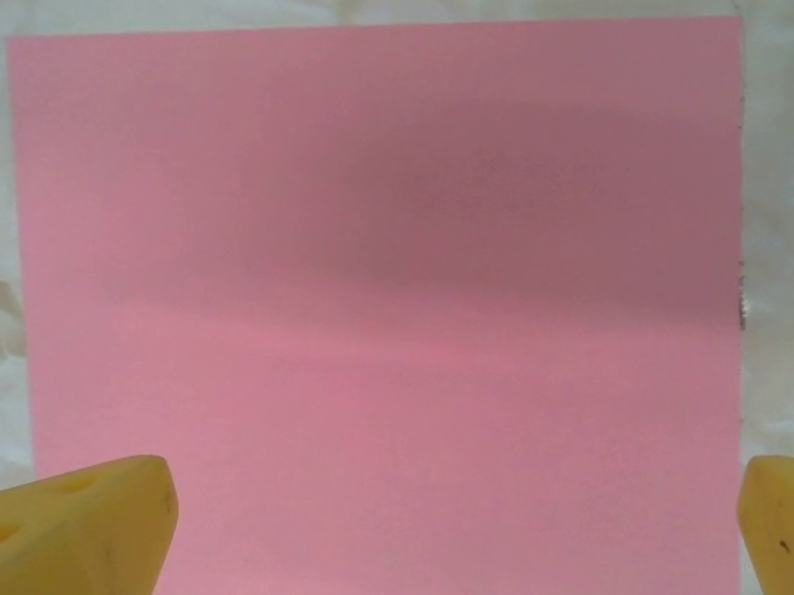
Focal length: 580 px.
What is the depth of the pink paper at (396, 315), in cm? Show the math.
Actual size ≈ 18.8 cm
Edge pixels: (27, 315), (735, 315)
Apparent size = 735 - 27 = 708 px
Depth = focal length × actual size / apparent size = 580 × 18.8 / 708 = 15.4 cm
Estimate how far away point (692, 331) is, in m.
0.153
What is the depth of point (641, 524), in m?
0.157
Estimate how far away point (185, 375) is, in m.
0.153
